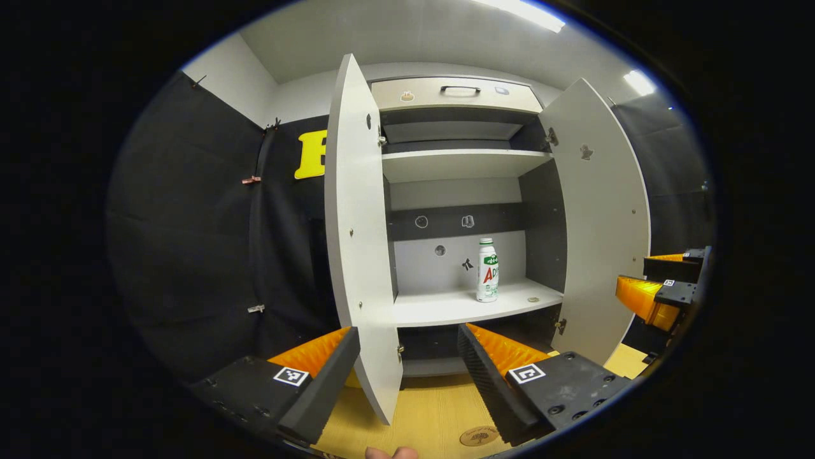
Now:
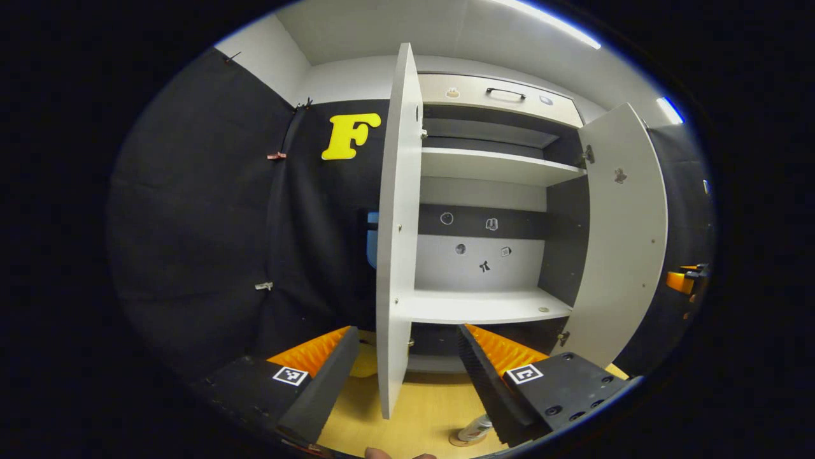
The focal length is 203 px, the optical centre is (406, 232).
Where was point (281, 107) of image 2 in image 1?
[250, 130]
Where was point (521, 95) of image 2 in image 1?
[475, 89]
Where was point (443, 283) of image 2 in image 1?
[427, 286]
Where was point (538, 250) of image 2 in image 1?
[520, 241]
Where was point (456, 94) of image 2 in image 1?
[411, 97]
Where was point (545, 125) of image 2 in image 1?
[504, 115]
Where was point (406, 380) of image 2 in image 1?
[405, 385]
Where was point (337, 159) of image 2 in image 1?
[309, 177]
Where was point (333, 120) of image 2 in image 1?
[302, 138]
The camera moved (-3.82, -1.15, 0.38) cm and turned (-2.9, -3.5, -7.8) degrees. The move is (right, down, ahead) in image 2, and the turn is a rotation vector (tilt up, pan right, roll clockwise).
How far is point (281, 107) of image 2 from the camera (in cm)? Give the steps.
Match in image 1: (250, 130)
Lens distortion: too large to triangulate
Depth: about 73.4 cm
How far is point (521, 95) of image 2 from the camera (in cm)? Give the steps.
Match in image 1: (475, 89)
Lens distortion: too large to triangulate
Depth: about 38.0 cm
